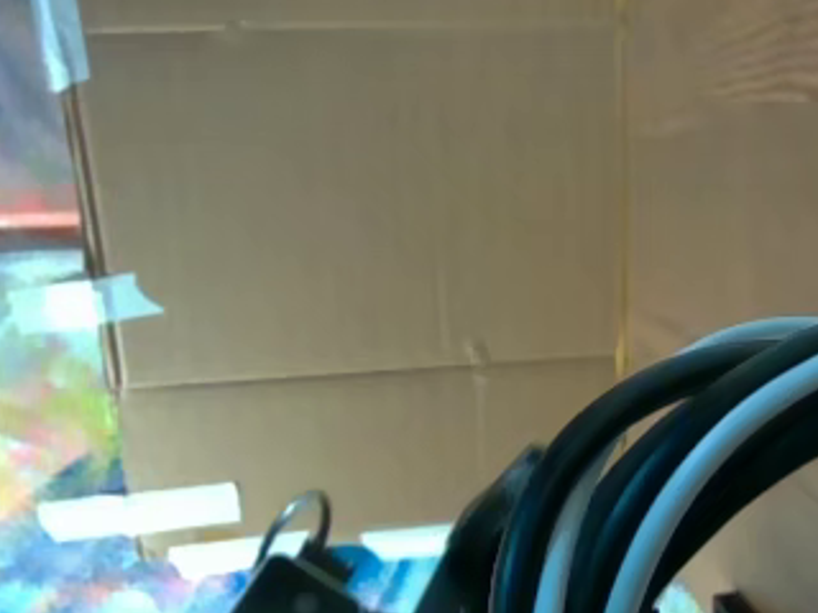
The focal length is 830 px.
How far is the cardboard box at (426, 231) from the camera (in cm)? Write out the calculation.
Real size: about 59.1 cm
Edges: (92, 243), (621, 225)
Size in pixels = sqrt((621 - 92)^2 + (243 - 225)^2) = 529 px
Depth = focal length * real size / size in pixels = 830 * 59.1 / 529 = 92.7 cm
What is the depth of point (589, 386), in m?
1.02
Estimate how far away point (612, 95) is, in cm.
94.1
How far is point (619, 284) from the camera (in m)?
0.99
